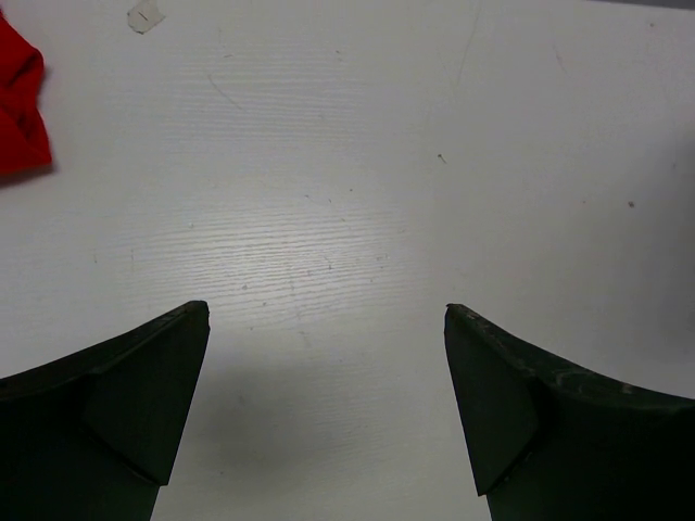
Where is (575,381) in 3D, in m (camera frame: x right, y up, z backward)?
(0.044, -0.022, -0.080)

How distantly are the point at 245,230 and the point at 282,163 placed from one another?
63mm

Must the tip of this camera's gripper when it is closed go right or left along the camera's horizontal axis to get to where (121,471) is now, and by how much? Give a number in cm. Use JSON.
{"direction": "left", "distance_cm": 4.3}

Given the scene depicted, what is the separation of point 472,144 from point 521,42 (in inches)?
4.88

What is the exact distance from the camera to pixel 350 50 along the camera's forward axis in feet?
1.21

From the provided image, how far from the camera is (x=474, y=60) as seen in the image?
395 millimetres

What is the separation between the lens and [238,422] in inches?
12.27

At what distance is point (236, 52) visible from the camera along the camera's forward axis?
34.4 centimetres

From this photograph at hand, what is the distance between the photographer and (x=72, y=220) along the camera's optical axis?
302 millimetres

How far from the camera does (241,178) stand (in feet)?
1.09

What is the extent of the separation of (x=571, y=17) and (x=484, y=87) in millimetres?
136

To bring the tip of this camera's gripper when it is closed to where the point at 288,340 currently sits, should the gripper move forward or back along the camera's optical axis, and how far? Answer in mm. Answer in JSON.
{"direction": "forward", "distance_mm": 177}

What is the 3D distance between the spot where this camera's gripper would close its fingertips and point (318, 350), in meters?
0.19

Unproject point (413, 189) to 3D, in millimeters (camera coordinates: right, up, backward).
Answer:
(63, 64, -365)

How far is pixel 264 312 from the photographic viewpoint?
32.5 cm

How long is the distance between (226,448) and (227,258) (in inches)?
5.47

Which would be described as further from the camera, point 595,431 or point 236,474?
point 236,474

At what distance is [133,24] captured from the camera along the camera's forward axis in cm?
32.8

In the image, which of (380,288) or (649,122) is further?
(649,122)

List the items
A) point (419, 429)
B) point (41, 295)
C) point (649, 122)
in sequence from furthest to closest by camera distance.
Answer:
point (649, 122)
point (419, 429)
point (41, 295)

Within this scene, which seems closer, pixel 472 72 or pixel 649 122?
pixel 472 72

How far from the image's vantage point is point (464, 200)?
0.38 m

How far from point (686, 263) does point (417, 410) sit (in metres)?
0.32

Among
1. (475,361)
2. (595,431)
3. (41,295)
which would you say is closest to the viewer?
(595,431)

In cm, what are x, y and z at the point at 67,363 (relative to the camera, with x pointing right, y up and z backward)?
(-5.9, -2.1, -9.1)

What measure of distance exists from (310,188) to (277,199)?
0.03 m

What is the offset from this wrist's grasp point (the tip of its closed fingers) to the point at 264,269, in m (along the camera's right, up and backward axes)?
(-0.052, 0.013, -0.180)
